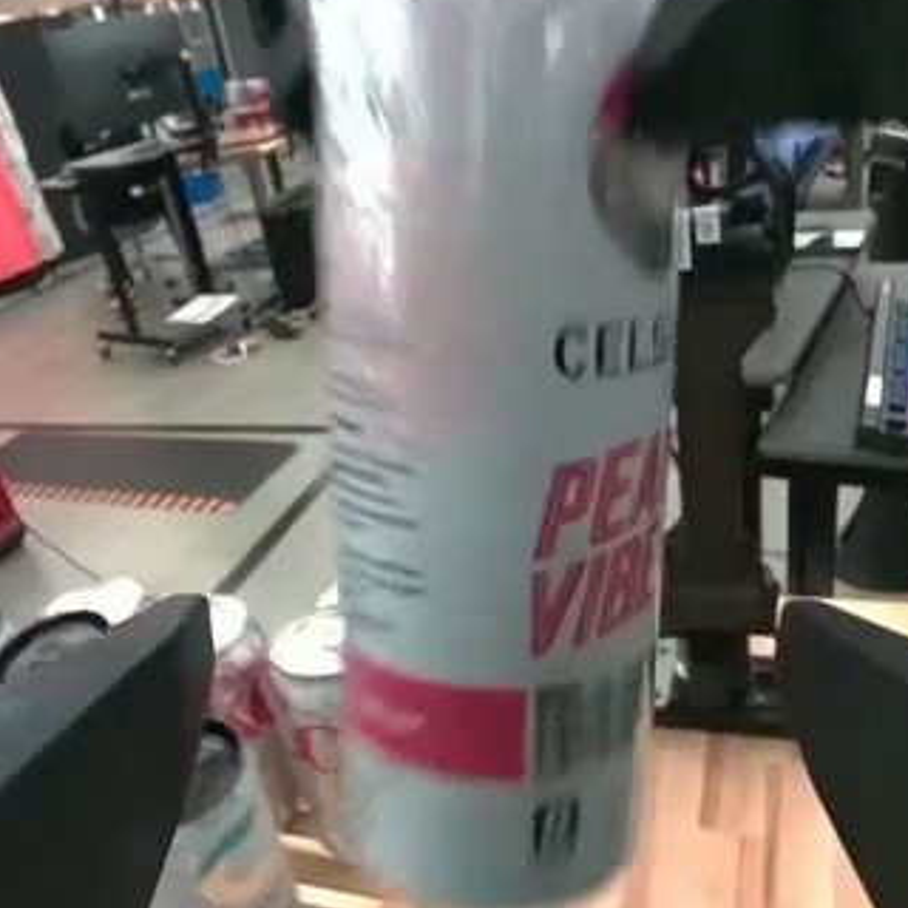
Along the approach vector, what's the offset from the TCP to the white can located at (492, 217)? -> The white can located at (492, 217) is 1.3 inches ahead.
